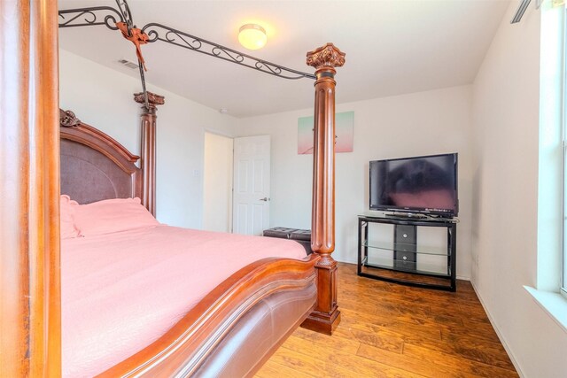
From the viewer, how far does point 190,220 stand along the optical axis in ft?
12.3

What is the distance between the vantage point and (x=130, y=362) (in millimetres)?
612

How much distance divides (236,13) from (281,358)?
2.48m

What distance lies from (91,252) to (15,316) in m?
1.28

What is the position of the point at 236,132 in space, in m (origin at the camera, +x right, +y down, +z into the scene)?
(-0.89, -1.09, 4.77)

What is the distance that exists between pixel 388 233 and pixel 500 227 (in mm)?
1628

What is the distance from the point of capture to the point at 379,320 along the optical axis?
2.12 meters

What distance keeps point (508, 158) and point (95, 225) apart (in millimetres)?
3139

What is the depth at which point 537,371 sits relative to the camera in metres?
1.31

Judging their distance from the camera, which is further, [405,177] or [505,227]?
[405,177]

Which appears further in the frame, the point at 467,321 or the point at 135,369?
the point at 467,321

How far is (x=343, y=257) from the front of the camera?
385cm

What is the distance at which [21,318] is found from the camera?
33 centimetres

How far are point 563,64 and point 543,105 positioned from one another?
218 millimetres

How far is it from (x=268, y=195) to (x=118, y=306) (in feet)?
12.0

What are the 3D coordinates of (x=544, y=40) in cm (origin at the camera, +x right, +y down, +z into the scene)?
(141, -81, 134)

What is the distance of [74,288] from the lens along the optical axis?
0.87 m

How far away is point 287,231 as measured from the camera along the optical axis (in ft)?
12.6

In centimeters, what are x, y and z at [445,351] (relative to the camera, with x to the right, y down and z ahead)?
(111, 112, 171)

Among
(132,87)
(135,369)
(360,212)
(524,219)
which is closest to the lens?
(135,369)

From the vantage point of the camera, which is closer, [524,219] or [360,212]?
[524,219]

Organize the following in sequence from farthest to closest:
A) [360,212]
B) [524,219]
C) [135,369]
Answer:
[360,212] > [524,219] > [135,369]

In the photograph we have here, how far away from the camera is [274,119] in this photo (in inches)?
175
